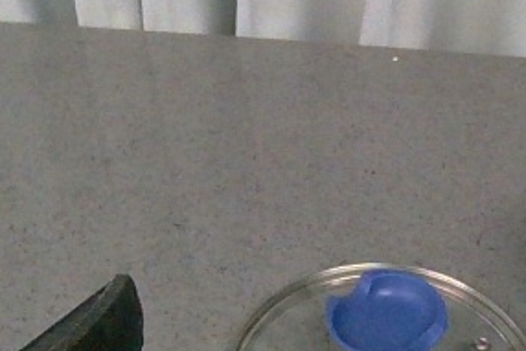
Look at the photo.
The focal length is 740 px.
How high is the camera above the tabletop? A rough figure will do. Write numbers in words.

Thirty-one centimetres.

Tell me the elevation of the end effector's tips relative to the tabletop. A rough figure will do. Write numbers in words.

Twenty-four centimetres.

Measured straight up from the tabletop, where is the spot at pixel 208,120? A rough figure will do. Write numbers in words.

Zero centimetres.

